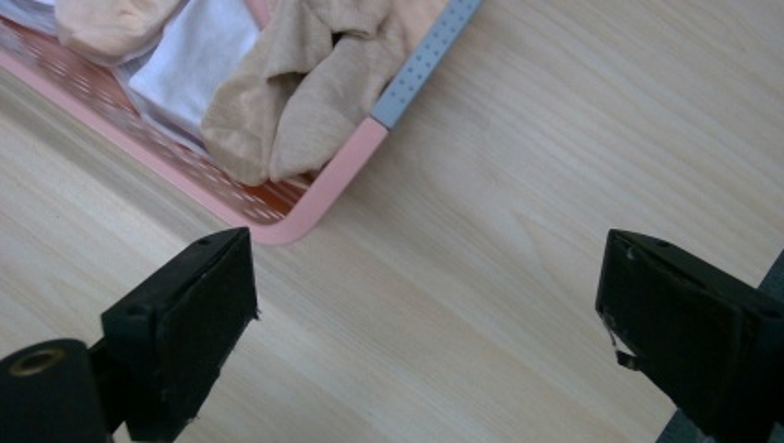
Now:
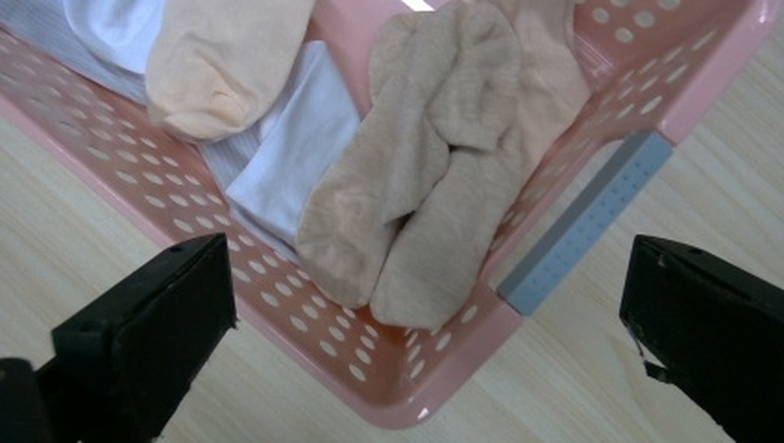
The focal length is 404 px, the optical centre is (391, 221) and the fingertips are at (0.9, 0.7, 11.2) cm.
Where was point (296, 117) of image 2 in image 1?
[195, 21]
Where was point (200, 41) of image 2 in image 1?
out of view
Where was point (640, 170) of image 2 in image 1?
[463, 5]
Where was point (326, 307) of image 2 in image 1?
[232, 185]
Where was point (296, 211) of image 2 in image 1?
[201, 107]
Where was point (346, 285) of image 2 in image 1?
[250, 165]
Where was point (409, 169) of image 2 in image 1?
[289, 36]
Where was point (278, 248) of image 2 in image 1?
[190, 146]
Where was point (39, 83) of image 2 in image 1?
out of view
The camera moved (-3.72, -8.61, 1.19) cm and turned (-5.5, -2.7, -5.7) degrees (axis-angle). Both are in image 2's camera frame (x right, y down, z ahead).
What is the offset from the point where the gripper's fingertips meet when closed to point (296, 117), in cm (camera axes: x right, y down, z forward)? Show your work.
Match in image 1: (195, 21)
Lens distortion: small
Corrected for the turn = (195, 21) rotated by (5.5, 2.7, 5.7) degrees = (231, -44)
Parallax in y = -44 − 117 = -161 px
Pixels from centre = -44 − 221 = -265 px
Depth = (focal length × move down − pixels from centre × move ahead) ÷ parallax = (404 × (-8.61) − (-265) × 1.19) ÷ (-161) = (-3478.44 − (-315.35)) ÷ (-161) = -3163.09 ÷ (-161) = 19.6 cm
Right of the camera = (x − centre x) × depth ÷ focal length = (296 − 391) × 19.6 ÷ 404 = -4.6 cm
Down from the camera = (y − centre y) × depth ÷ focal length = (117 − 221) × 19.6 ÷ 404 = -5.0 cm
From the fingertips = (right, down, depth) − fingertips = (-4.6, -5.0, 19.6) − (0.9, 0.7, 11.2) = (-5.5, -5.7, 8.4) cm
If I closed now, would that point be between the fingertips? no
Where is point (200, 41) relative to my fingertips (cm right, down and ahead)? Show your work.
Match in image 1: out of view, so can't triangulate
Depth ≈ 20.1 cm
Right of the camera ≈ -9.6 cm
Down from the camera ≈ -9.1 cm
From the fingertips = (right, down, depth) − fingertips = (-9.6, -9.1, 20.1) − (0.9, 0.7, 11.2) = (-10.5, -9.8, 8.9) cm
If I closed now, would that point be between the fingertips? no
